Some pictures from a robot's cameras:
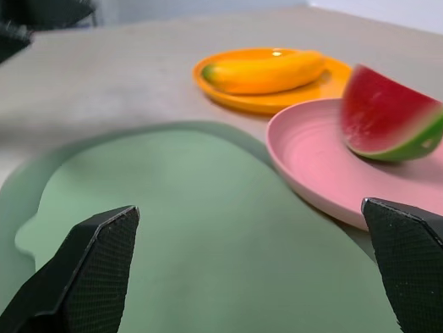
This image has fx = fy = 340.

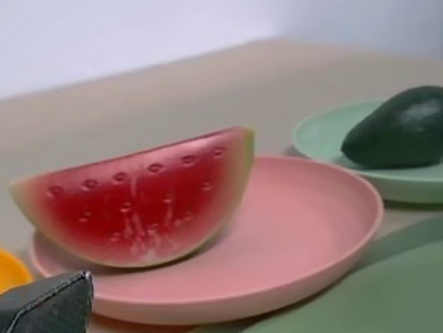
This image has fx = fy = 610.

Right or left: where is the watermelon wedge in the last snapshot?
left

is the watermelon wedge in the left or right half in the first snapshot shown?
right

